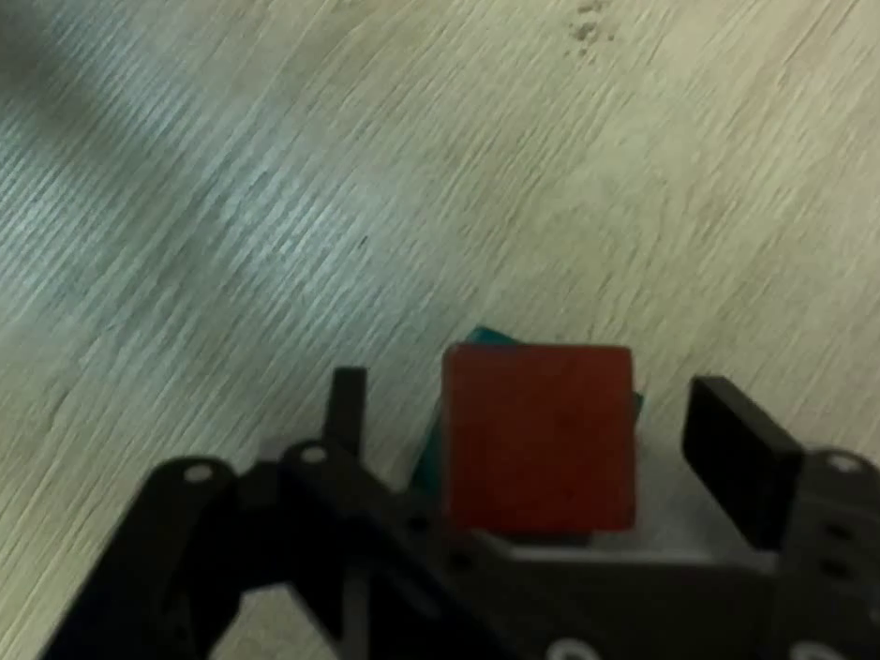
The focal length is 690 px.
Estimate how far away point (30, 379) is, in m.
0.24
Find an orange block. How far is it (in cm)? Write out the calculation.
Pixel: (537, 397)
Opposite edges: (445, 439), (633, 439)
Size in pixels = 633 - 445 = 188 px
Real size ≈ 5.2 cm
Distance from the camera = focal length * real size / size in pixels = 690 * 5.2 / 188 = 19.1 cm
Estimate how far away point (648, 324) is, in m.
0.23
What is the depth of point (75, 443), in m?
0.23
